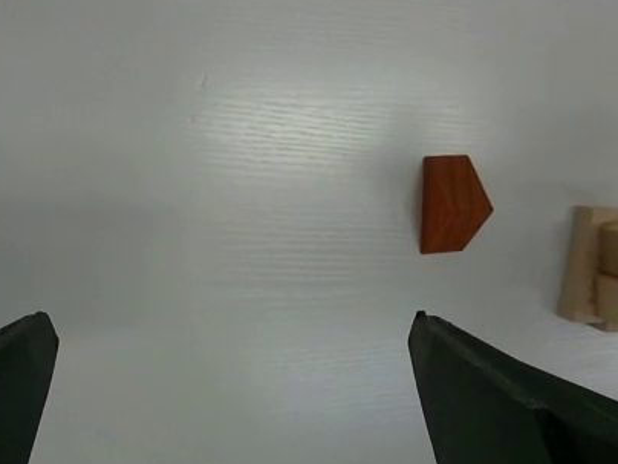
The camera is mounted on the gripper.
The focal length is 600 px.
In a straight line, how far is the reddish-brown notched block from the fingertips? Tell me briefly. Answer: 22.2cm away.
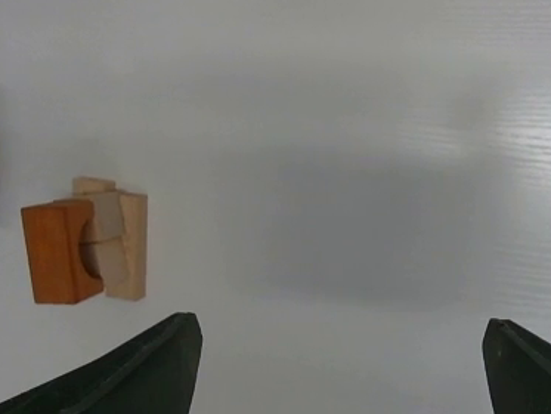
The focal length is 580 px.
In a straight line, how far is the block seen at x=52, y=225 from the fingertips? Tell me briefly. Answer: 25.9cm away.
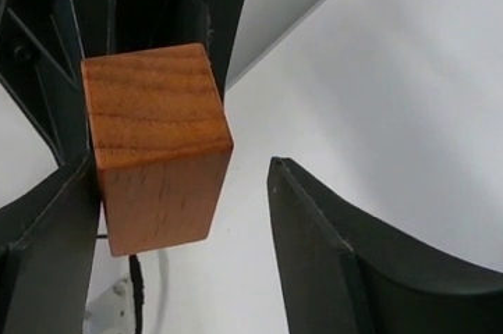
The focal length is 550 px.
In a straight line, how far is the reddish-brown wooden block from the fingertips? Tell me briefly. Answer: 3.3cm away.
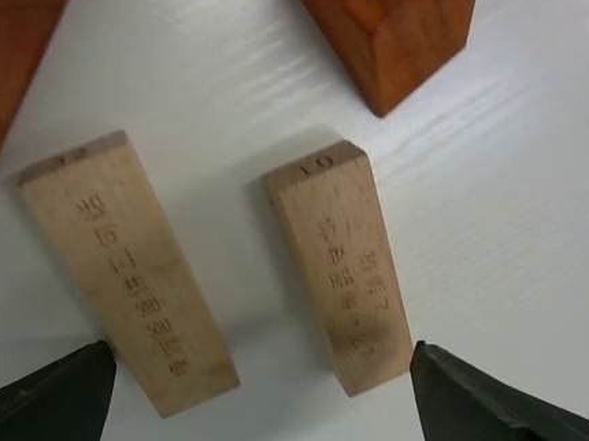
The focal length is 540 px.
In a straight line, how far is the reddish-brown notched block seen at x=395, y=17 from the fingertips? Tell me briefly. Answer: 8.9cm away.
